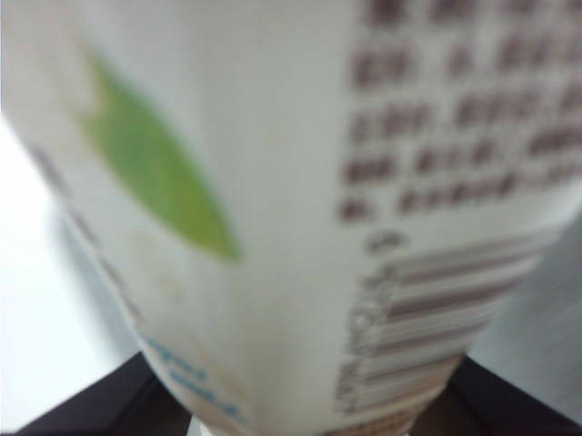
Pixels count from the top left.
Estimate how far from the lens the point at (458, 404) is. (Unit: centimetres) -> Maybe 7.5 centimetres.
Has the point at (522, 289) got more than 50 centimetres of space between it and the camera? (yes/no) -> no
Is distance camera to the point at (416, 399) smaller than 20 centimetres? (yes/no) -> yes
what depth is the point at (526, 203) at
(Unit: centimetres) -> That's 5.8 centimetres.
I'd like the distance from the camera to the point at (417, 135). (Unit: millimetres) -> Roughly 50 millimetres.
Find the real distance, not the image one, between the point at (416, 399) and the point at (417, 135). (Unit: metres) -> About 0.053 metres, straight-line.
